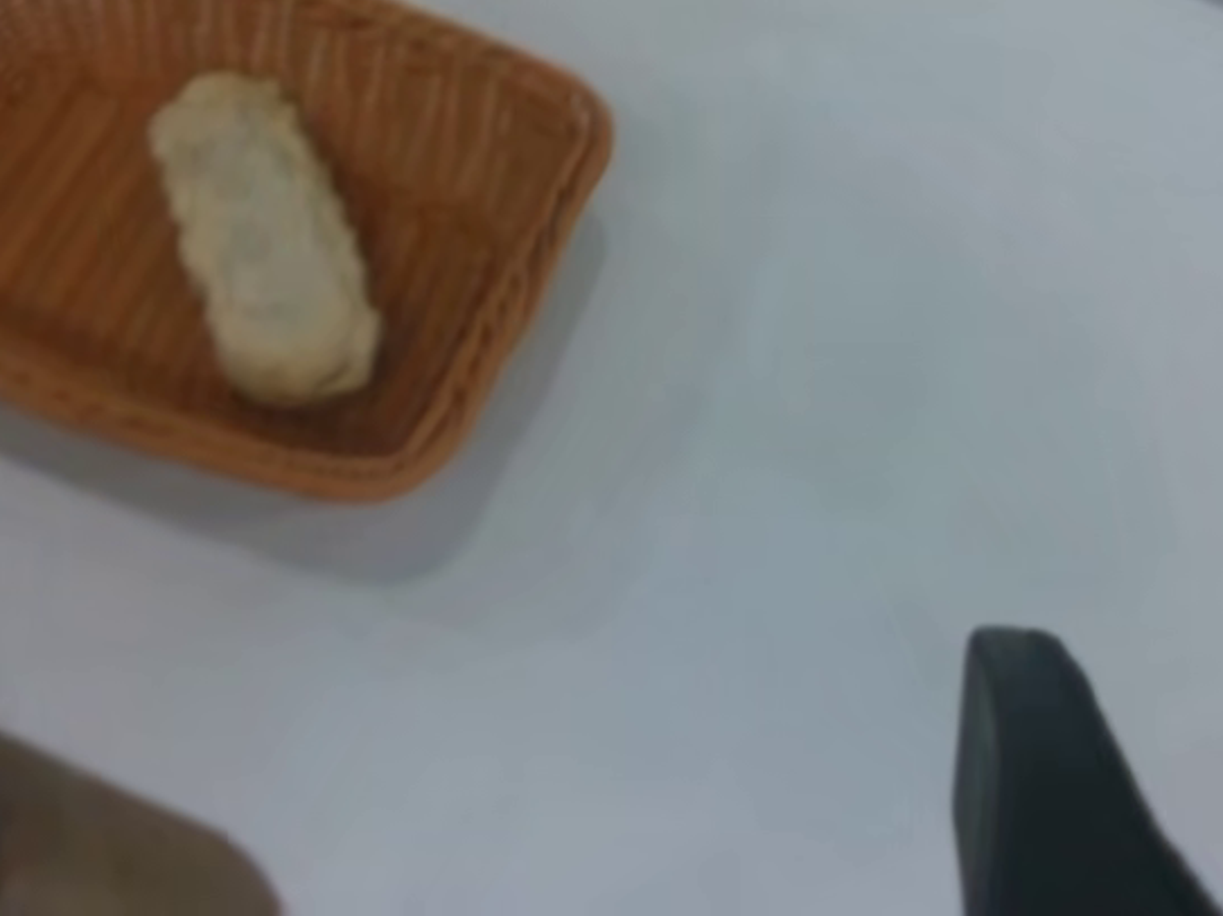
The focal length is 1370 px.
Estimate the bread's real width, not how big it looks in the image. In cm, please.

Best guess: 6.2 cm.

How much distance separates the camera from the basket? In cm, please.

Depth: 56.8 cm.

